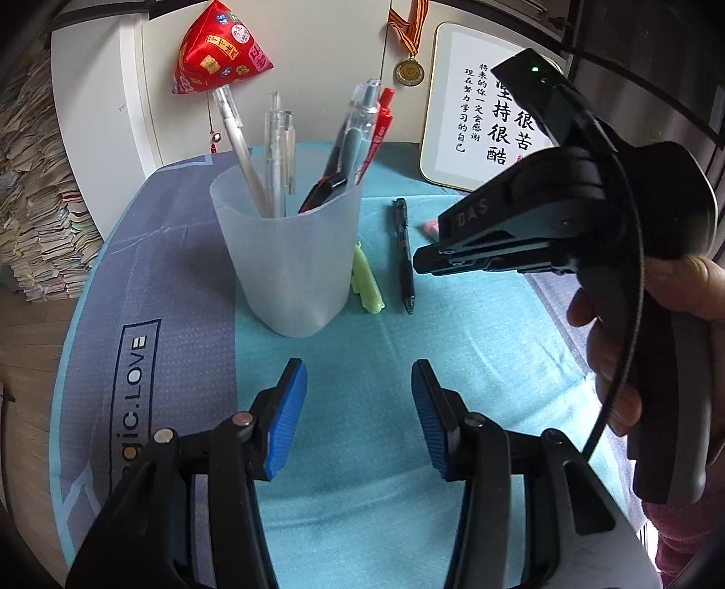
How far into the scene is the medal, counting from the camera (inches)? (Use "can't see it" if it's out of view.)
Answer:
In this image, the depth of the medal is roughly 17.4 inches.
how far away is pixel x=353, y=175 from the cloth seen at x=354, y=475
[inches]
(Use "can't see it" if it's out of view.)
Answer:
A string stretched from the cloth seen at x=354, y=475 to pixel x=353, y=175 would measure 5.7 inches.
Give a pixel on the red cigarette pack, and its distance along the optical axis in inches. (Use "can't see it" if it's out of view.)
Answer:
can't see it
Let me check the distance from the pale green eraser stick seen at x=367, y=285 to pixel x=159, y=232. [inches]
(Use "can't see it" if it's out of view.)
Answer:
The actual distance between the pale green eraser stick seen at x=367, y=285 and pixel x=159, y=232 is close to 8.7 inches.
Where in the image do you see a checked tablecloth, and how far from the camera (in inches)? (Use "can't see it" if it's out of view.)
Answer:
can't see it
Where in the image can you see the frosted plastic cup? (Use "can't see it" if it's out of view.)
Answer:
x=290, y=258
